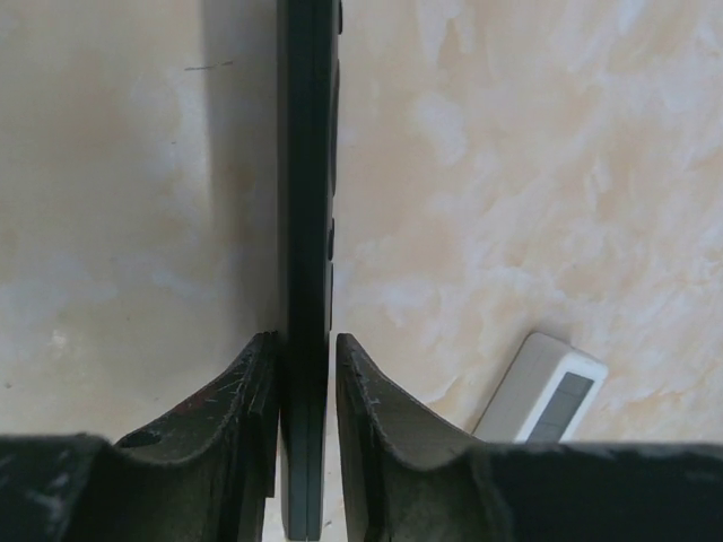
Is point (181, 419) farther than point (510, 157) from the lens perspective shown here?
No

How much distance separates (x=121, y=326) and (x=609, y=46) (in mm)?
187

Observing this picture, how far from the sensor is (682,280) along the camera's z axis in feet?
0.832

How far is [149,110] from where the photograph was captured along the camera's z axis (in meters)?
0.116

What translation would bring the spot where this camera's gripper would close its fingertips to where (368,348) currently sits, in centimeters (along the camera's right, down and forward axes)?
(1.9, 0.6, 2.6)

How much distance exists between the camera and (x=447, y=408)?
8.07 inches

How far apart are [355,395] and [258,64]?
0.086 metres

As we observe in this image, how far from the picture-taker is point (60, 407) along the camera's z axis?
0.129m

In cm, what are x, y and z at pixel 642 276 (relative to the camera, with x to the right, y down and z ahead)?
(12.9, 0.2, 23.6)

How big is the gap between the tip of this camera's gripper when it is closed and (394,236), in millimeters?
46

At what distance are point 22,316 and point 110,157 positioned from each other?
4.7 centimetres

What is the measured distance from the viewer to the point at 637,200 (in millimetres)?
215

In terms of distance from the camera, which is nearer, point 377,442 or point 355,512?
point 377,442

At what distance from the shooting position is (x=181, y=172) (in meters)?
0.124

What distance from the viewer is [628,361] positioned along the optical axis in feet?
0.843

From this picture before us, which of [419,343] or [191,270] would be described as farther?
[419,343]

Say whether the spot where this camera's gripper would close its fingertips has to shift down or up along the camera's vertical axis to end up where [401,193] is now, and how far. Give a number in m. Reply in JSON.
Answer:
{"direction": "up", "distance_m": 0.046}

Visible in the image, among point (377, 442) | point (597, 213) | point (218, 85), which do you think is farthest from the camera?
point (597, 213)

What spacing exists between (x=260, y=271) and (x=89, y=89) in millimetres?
65

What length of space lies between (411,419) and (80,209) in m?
0.094

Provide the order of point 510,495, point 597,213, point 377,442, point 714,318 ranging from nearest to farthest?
point 510,495
point 377,442
point 597,213
point 714,318

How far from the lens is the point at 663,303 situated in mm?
253

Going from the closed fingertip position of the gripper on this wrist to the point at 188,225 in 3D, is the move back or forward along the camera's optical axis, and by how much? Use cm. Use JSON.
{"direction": "back", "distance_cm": 1.8}

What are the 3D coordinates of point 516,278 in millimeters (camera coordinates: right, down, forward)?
(60, 3, 197)

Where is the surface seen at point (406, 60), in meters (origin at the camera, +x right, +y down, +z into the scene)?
(0.013, -0.061, 0.144)

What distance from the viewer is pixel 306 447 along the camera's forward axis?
0.127 m

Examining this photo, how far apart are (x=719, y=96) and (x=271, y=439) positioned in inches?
8.99
